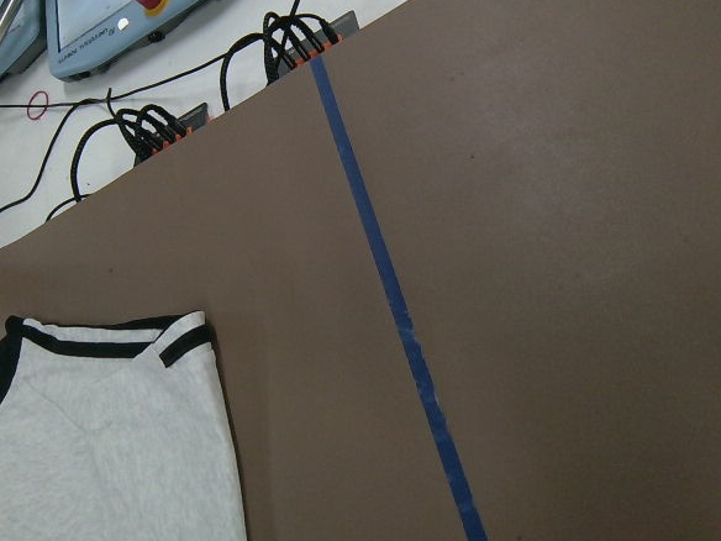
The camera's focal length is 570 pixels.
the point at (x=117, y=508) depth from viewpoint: 387 mm
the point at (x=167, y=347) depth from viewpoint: 373 mm
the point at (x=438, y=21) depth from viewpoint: 392 mm
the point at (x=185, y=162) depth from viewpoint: 453 mm
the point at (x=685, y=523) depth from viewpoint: 262 mm
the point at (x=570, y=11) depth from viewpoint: 354 mm
